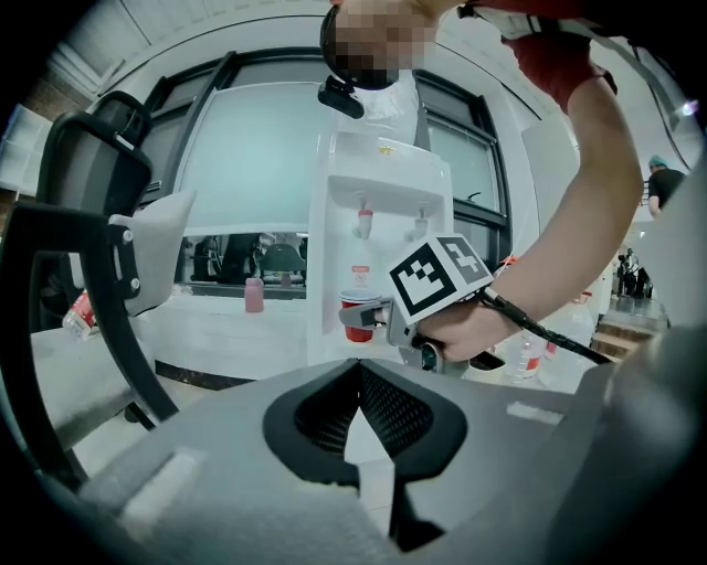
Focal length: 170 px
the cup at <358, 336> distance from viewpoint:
24.8 cm
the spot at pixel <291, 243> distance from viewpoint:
95.9 cm
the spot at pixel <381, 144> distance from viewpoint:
27.1 cm
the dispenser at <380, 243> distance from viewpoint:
32.6 cm
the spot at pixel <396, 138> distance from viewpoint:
35.7 cm
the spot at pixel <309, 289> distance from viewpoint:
28.2 cm
